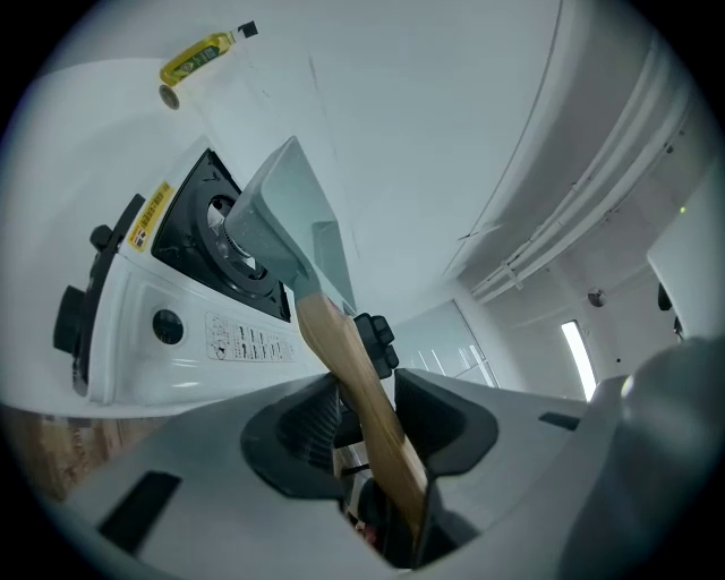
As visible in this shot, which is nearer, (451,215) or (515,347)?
(451,215)

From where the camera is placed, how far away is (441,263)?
1.85 m

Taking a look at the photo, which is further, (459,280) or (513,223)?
(459,280)

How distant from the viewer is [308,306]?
9.7cm

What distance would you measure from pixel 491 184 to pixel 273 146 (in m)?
1.31

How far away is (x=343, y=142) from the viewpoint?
1.500ft

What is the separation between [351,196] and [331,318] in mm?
716

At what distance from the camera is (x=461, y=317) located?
2533mm

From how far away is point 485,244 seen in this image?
6.292ft

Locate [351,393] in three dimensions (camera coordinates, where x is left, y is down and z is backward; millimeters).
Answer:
(7, 58, -87)

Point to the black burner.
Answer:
(211, 220)

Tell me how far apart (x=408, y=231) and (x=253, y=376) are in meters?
1.12

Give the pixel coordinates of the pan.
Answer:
(282,215)

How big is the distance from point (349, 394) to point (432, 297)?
9.415 feet

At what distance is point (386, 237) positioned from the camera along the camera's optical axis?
1036mm

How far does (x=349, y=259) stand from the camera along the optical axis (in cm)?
108.9

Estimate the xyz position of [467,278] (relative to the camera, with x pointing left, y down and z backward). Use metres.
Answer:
(-1.799, -0.206, -2.707)

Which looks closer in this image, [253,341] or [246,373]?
[246,373]

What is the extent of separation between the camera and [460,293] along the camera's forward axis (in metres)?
2.65
